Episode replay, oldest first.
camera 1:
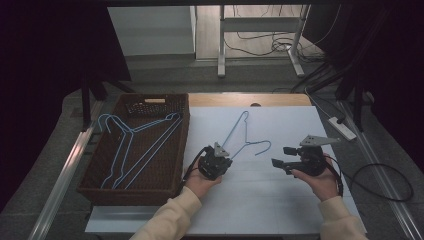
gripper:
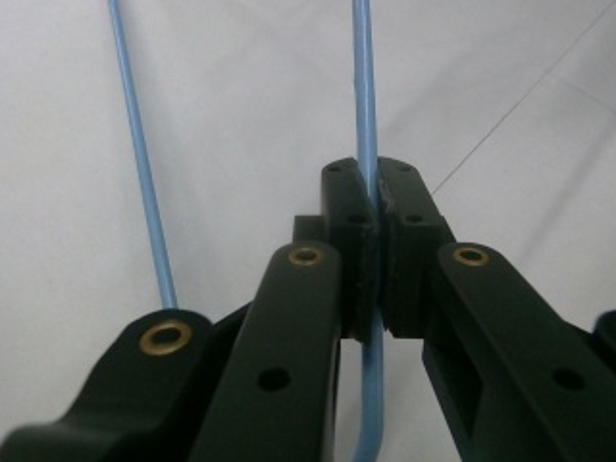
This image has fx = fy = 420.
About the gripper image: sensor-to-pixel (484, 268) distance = 7.4 centimetres
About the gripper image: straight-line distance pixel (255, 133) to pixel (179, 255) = 5.8 centimetres
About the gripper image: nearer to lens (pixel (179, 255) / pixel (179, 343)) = pixel (179, 343)
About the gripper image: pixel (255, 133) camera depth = 17.4 centimetres
